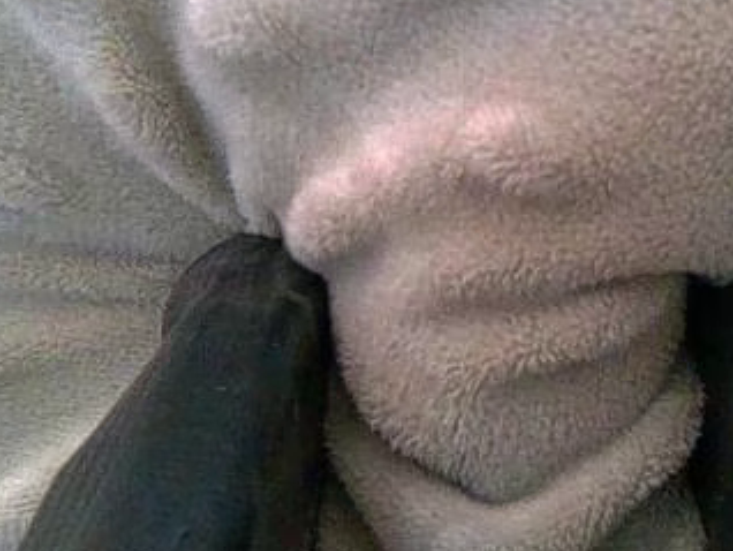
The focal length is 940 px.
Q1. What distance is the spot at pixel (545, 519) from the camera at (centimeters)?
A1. 7.6

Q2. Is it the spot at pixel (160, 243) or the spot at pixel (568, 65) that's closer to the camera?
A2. spot at pixel (568, 65)

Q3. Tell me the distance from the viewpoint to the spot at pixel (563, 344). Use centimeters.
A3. 6.9

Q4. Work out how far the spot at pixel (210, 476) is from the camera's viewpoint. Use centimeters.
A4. 6.3

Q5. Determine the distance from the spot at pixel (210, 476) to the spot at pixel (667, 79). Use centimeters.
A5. 4.0

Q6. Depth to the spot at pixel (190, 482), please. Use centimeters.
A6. 6.3

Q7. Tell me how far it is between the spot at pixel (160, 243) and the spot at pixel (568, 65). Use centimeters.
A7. 5.1

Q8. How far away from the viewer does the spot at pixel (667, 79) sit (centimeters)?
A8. 6.1

